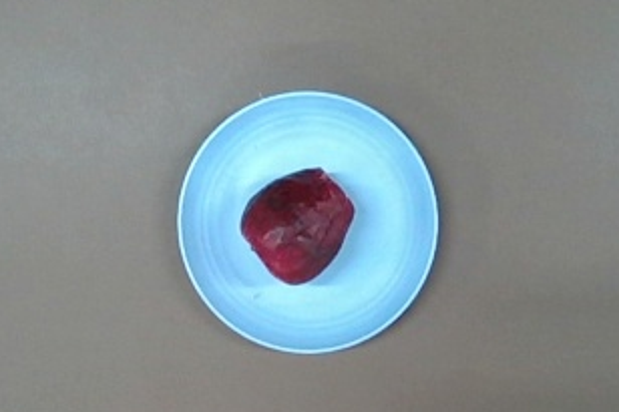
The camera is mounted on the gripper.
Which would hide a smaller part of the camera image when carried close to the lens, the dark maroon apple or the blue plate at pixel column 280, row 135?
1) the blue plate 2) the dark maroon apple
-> 2)
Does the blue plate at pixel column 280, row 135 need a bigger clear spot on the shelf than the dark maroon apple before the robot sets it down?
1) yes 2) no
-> 1)
